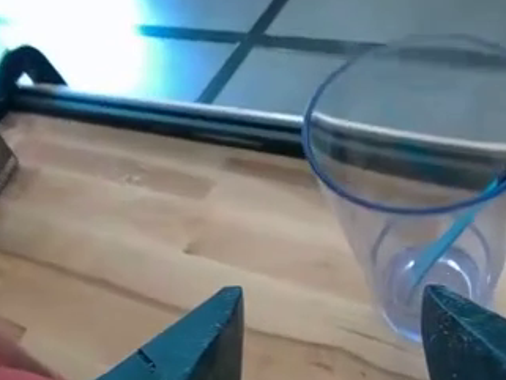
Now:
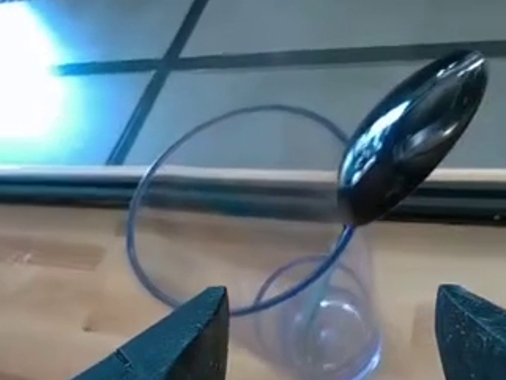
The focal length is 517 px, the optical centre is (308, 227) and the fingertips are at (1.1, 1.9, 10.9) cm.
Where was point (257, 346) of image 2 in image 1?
[365, 289]
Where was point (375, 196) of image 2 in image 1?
out of view
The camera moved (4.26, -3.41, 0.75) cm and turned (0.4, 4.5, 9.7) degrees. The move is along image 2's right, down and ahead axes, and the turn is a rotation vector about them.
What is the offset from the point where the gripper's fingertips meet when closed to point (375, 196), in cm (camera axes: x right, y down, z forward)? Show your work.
In image 1: out of view, so can't triangulate
Depth by eye ≈ 16.0 cm
Right of the camera = (x - centre x) · depth / focal length = (375 - 308) · 16.0 / 517 = 2.1 cm
Down from the camera = (y - centre y) · depth / focal length = (196 - 227) · 16.0 / 517 = -1.0 cm
Offset = (right, down, depth) - fingertips = (2.1, -1.0, 16.0) - (1.1, 1.9, 10.9) = (1.0, -2.9, 5.1) cm
Between the fingers? no
